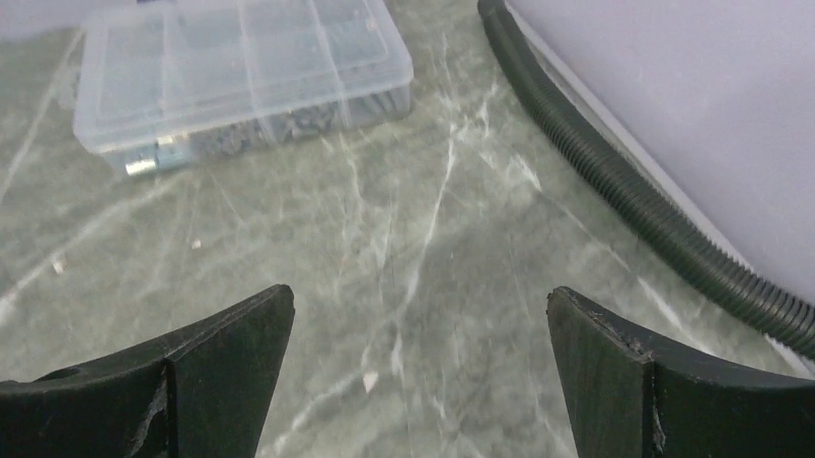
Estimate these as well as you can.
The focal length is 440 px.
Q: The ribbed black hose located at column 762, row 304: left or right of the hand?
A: Right
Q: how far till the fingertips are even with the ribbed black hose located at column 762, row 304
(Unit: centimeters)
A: Roughly 3.7 centimeters
